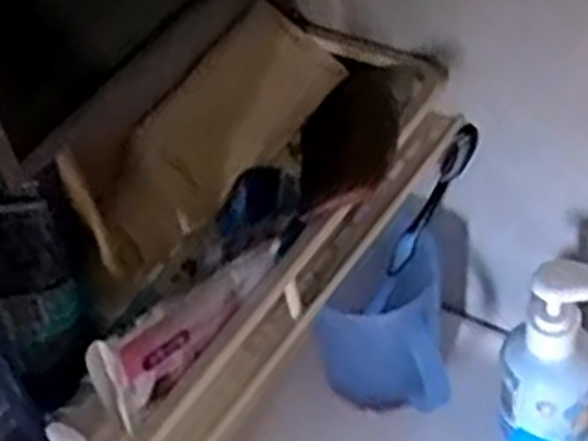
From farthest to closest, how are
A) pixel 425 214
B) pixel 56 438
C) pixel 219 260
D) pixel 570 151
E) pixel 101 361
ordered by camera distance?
pixel 425 214, pixel 570 151, pixel 219 260, pixel 56 438, pixel 101 361

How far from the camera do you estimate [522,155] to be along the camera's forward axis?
0.553 meters

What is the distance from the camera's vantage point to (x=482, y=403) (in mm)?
654

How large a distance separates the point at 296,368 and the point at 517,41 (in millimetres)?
250

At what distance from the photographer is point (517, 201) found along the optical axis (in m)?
0.576

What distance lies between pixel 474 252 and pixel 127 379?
0.282 meters

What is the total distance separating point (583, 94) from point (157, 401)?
0.246 metres

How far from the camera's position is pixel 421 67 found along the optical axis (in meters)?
0.538

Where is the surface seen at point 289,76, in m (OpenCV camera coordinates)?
(-0.002, -0.075, 0.557)

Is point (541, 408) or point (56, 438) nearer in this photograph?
point (56, 438)

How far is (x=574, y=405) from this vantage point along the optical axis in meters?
0.556

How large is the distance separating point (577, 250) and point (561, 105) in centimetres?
9.5

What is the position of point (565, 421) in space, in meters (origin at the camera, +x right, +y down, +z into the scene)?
(0.148, 0.110, 0.563)

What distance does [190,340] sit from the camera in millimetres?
421

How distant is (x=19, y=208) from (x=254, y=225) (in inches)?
4.62

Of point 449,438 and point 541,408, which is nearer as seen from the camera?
point 541,408

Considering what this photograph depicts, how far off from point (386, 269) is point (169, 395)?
0.219m

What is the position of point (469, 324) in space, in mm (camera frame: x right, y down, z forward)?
(113, 67, 669)

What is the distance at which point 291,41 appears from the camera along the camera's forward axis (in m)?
0.559

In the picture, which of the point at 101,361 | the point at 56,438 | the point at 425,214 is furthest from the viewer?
the point at 425,214

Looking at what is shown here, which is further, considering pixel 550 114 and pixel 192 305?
pixel 550 114

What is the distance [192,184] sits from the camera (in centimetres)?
51.5

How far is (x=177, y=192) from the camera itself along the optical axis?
20.01 inches
